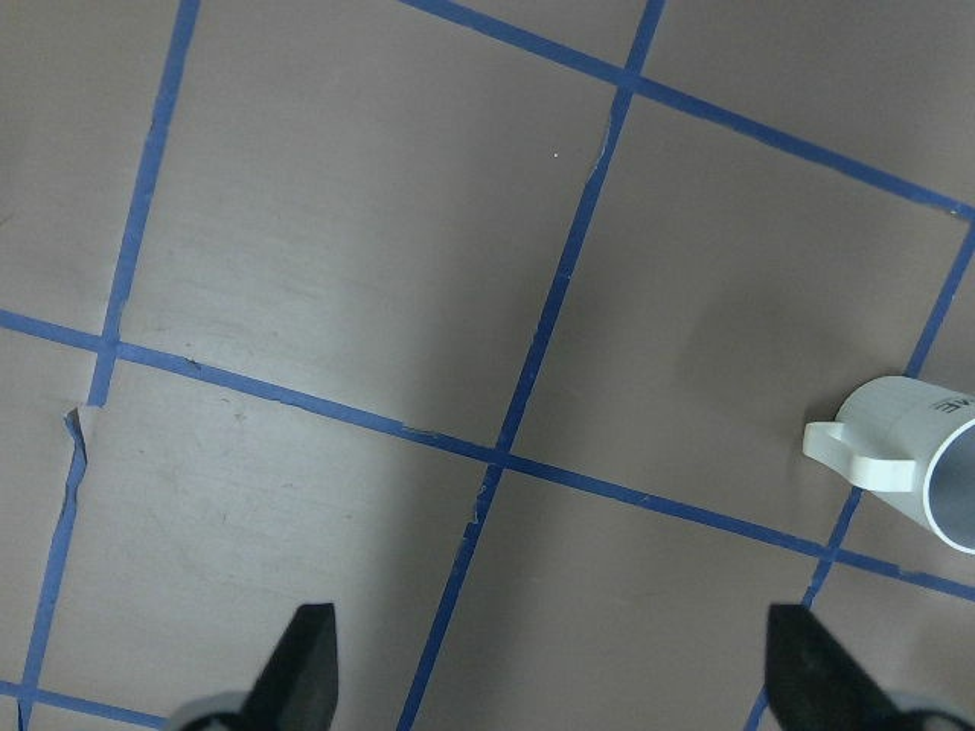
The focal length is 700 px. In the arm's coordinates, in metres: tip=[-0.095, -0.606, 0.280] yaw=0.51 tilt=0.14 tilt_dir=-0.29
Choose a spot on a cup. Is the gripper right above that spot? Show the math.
Cup: pixel (899, 440)
Going straight down, the gripper lands at: (468, 370)
Gap right in the image ≈ 0.241 m
Gap up in the image ≈ -0.035 m
Image right, in the arm's axes = (cos(yaw), sin(yaw)) = (cos(0.51), sin(0.51)) = (0.873, 0.488)
Image up, in the arm's axes = (-sin(yaw), cos(yaw)) = (-0.488, 0.873)
Move = gap right × image right + gap up × image up = 0.241 × (0.873, 0.488) + (-0.035) × (-0.488, 0.873) = (0.227, 0.087) m
Goal = tip + move = (-0.095, -0.606) + (0.227, 0.087) = (0.132, -0.519) m
Distance to move = √(0.227² + 0.087²) = 0.243 m
Lined up (within 0.02 m)? 0.243 ≥ 0.02, so no
